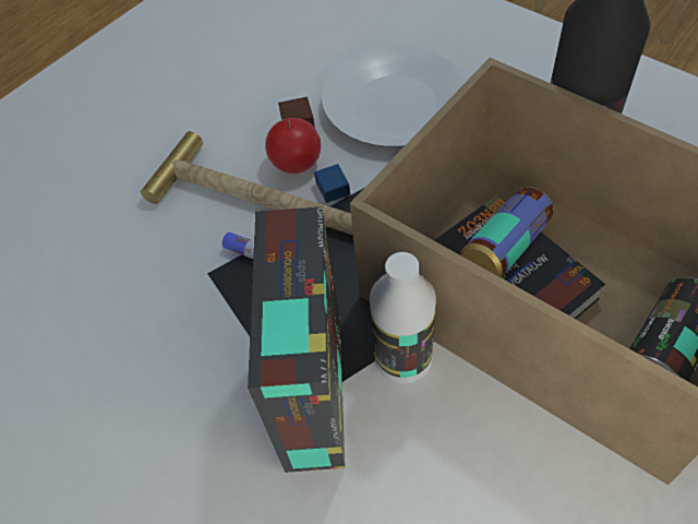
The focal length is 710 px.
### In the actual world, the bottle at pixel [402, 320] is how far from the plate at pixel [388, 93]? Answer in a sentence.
The bottle at pixel [402, 320] and the plate at pixel [388, 93] are 465 millimeters apart.

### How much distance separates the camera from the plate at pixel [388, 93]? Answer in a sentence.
The camera is separated from the plate at pixel [388, 93] by 1019 millimeters.

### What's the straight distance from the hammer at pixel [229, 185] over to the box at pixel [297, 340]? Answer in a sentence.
The straight-line distance between the hammer at pixel [229, 185] and the box at pixel [297, 340] is 390 millimeters.

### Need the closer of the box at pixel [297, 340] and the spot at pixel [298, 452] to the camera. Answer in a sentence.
Between the box at pixel [297, 340] and the spot at pixel [298, 452], the one that comes first in depth is the box at pixel [297, 340].

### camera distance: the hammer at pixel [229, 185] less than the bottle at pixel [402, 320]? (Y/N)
N.

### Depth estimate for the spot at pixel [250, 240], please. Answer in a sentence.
The spot at pixel [250, 240] is at a depth of 865 millimeters.

